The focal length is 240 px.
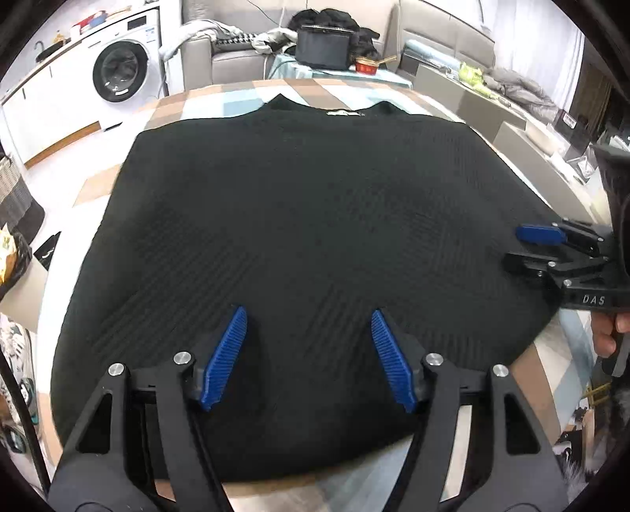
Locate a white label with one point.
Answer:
(345,113)

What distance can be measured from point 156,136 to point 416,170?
12.03 inches

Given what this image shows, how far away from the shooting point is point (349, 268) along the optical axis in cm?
15.3

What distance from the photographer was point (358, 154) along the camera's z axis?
22.8 cm

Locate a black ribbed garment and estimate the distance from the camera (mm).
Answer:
(307, 221), 174 mm

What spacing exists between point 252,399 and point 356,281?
0.091 m

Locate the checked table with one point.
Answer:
(236, 93)

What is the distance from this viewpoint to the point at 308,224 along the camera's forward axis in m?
0.172

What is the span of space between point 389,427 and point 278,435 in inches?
2.23

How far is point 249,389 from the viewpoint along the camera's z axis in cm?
10.6

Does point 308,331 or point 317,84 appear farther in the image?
point 317,84

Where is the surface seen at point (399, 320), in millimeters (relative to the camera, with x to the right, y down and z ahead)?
(56, 41, 134)

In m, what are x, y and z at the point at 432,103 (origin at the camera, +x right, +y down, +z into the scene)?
(0.302, -0.346, 0.445)

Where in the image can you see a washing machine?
(118, 75)

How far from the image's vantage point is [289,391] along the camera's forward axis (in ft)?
0.353

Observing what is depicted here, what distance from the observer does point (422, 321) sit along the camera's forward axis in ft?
0.437

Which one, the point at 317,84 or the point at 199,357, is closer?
the point at 199,357

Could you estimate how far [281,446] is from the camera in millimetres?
89

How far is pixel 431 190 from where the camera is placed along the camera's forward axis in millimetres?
206

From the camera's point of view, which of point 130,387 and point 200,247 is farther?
point 200,247

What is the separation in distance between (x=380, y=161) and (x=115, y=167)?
1.033 ft
